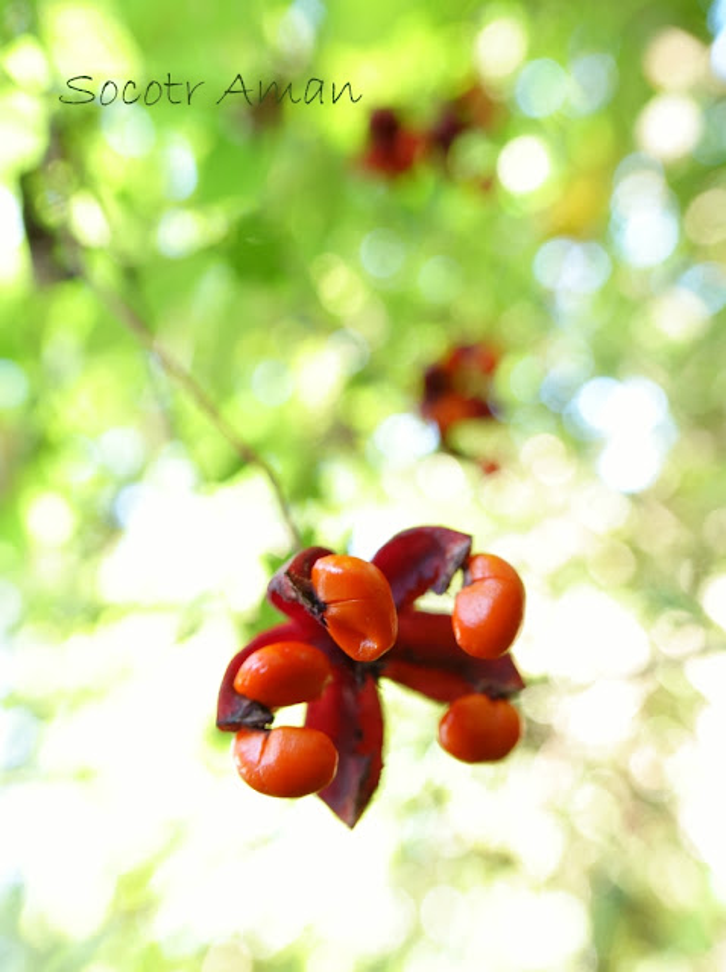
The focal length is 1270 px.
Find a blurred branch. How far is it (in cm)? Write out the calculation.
Position in the image: (190, 389)
Endpoints: (78, 252), (299, 547)
Size in pixels = sqrt((299 - 78)^2 + (547 - 252)^2) = 369 px
True size: about 2.8 cm
Depth = focal length * true size / size in pixels = 1270 * 2.8 / 369 = 9.6 cm
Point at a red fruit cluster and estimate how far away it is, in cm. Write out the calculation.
Position in the image: (363, 652)
Endpoints: (236, 746), (518, 579)
Size in pixels = sqrt((518 - 236)^2 + (746 - 579)^2) = 328 px
True size: about 2.0 cm
Depth = focal length * true size / size in pixels = 1270 * 2.0 / 328 = 7.7 cm
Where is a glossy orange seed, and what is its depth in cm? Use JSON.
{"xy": [356, 605], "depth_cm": 7.2}
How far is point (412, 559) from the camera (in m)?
0.080
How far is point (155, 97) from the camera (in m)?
0.128
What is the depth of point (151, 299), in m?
0.132
